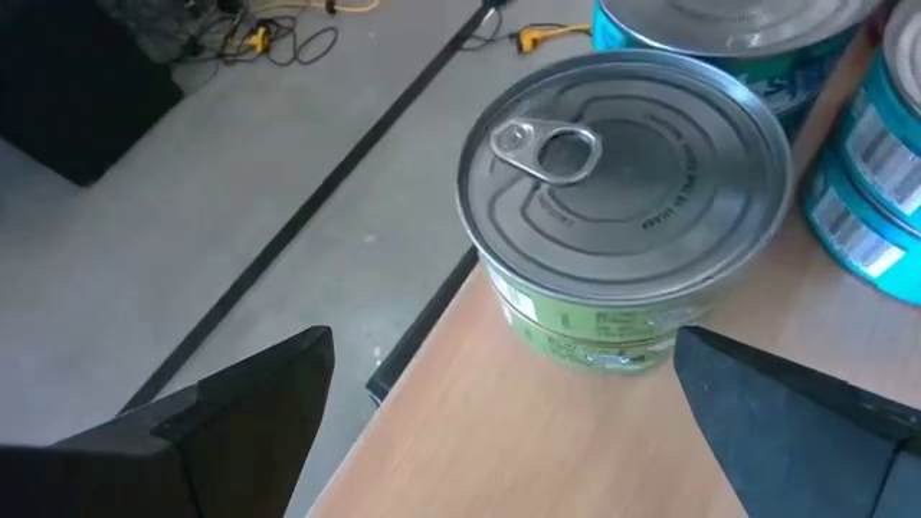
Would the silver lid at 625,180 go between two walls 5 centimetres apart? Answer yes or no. No.
